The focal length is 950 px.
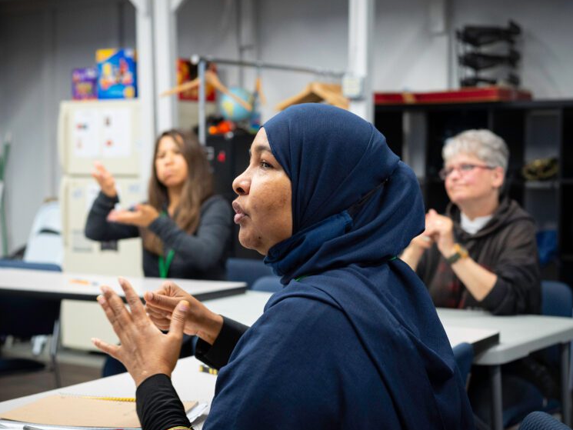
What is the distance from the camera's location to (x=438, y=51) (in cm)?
603

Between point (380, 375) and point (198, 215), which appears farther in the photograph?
point (198, 215)

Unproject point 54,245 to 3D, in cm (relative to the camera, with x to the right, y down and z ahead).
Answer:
(-168, 22, 684)

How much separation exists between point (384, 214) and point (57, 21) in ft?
21.8

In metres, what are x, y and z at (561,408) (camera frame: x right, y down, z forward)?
(0.95, 0.67, 3.30)

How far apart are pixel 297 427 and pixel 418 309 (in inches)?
13.1

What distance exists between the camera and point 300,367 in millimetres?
1364

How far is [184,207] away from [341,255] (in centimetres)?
257

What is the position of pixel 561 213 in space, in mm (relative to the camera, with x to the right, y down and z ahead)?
(1502, -8, 5237)

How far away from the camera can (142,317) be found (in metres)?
1.77

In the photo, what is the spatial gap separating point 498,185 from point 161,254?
4.63 ft

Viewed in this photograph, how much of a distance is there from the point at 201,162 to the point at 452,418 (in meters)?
2.68

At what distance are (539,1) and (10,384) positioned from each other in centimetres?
394

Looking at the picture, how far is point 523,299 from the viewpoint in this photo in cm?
333

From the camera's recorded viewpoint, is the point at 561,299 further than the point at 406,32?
No

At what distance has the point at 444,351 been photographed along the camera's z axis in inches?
61.7

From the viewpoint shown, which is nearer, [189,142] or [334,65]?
[189,142]

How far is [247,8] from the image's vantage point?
6773mm

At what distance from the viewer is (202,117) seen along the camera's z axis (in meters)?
5.24

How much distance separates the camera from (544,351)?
334 cm

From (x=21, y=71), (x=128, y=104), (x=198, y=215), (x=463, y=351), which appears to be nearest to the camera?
(x=463, y=351)

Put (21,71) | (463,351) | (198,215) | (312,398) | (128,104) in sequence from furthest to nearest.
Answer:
(21,71), (128,104), (198,215), (463,351), (312,398)

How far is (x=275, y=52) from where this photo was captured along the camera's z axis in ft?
22.2
